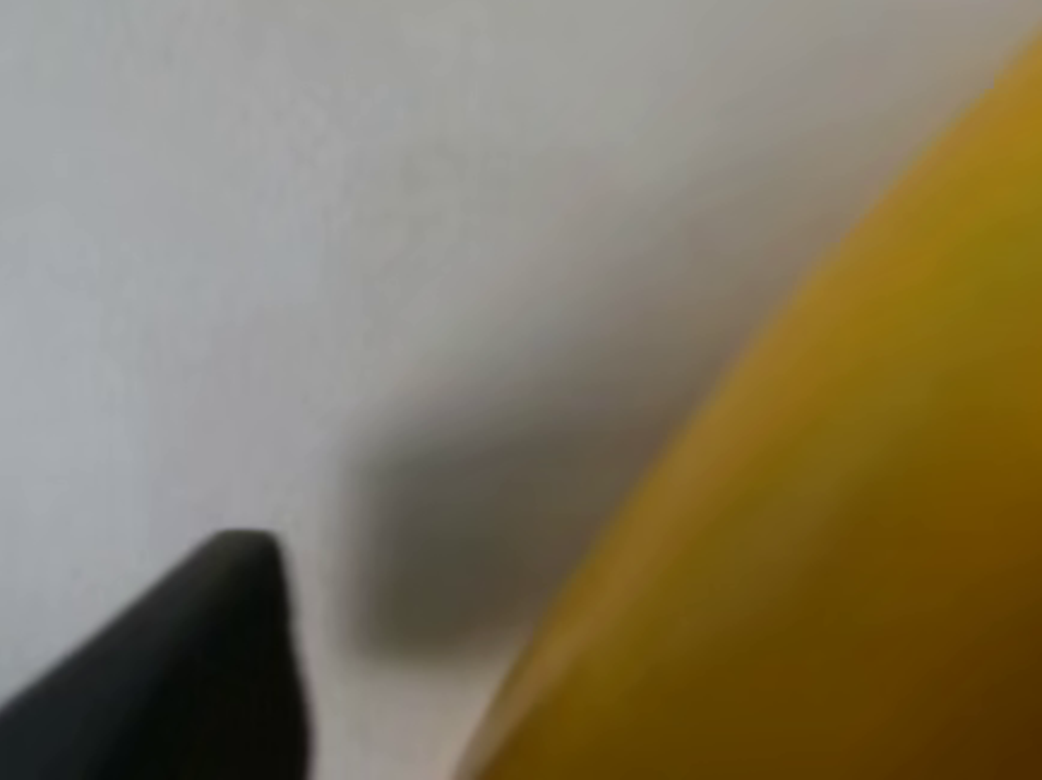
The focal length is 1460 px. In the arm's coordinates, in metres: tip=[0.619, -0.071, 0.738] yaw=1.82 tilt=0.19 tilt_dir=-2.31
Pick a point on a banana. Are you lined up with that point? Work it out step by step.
Banana: at (999, 423)
Going straight down, the gripper lands at: (722, 570)
Error right in the image: about 0.019 m
Error up in the image: about 0.020 m
Image right, in the arm's axes = (cos(yaw), sin(yaw)) = (cos(1.82), sin(1.82)) = (-0.247, 0.969)
Image up, in the arm's axes = (-sin(yaw), cos(yaw)) = (-0.969, -0.247)
Move = error right * image right + error up * image up = 0.019 * (-0.247, 0.969) + 0.020 * (-0.969, -0.247) = (-0.024, 0.013) m
Goal = tip + move = (0.619, -0.071) + (-0.024, 0.013) = (0.595, -0.058) m
Length of the move = sqrt((-0.024)^2 + 0.013^2) = 0.027 m
Lined up (within 0.02 m)? 0.027 >= 0.02, so no
